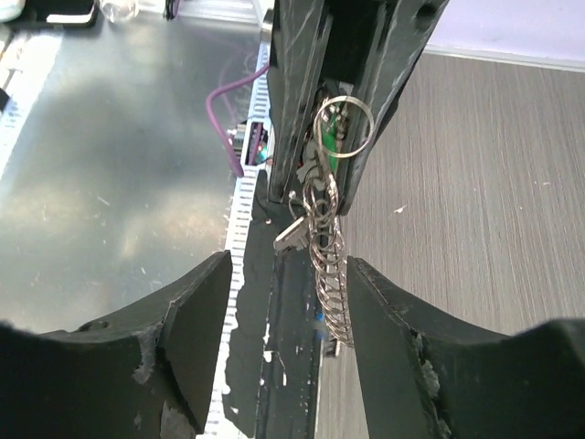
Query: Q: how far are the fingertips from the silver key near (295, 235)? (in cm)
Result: 2.2 cm.
